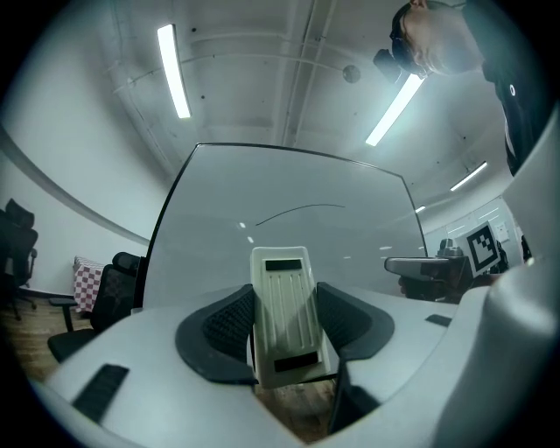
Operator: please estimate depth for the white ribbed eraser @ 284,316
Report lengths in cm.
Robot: 8.5 cm
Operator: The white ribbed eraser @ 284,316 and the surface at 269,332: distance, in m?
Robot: 0.016 m
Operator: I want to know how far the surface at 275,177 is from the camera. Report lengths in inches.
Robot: 20.7 in
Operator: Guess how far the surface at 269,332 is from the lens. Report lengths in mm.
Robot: 78 mm
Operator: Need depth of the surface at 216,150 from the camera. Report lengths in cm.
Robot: 56.3 cm
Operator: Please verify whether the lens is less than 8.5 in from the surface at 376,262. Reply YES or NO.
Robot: NO
